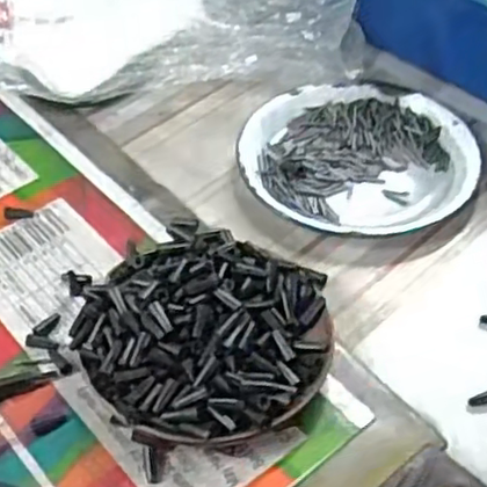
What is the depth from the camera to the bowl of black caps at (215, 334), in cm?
34.8
